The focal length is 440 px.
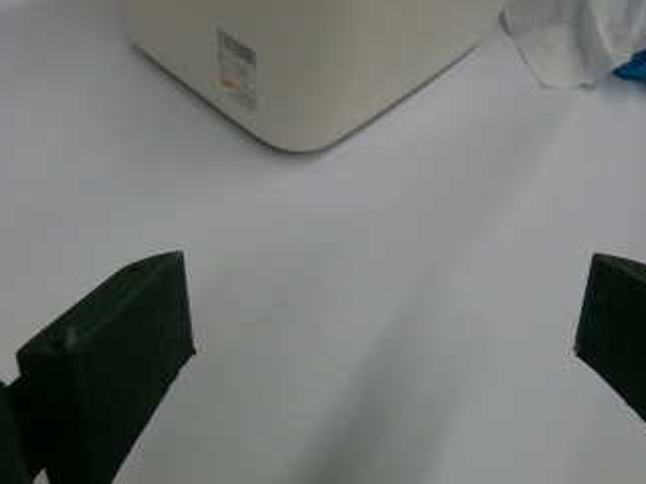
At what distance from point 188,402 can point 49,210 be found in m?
0.115

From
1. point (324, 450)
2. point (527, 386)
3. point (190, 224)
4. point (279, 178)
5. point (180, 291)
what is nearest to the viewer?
point (180, 291)

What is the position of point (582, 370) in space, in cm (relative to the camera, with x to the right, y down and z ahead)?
(12.0, 5.9, 19.6)

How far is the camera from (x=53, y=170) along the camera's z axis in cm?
22.2

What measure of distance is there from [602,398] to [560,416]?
0.082 ft

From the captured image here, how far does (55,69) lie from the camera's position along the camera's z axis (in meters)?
0.264

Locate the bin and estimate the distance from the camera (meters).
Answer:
(321, 71), 0.195 meters

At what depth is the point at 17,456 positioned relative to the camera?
52mm

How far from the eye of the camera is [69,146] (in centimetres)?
23.2

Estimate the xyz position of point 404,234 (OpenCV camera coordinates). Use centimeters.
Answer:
(4.3, -0.4, 22.8)

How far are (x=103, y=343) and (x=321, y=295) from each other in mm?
138

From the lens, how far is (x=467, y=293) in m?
0.212

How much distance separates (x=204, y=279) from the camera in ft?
0.651

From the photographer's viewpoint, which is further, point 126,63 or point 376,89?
point 126,63

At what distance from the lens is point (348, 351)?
187 millimetres

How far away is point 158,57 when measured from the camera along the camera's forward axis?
261mm

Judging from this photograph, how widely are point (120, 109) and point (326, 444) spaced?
0.686ft

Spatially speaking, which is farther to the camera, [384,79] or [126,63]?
[126,63]
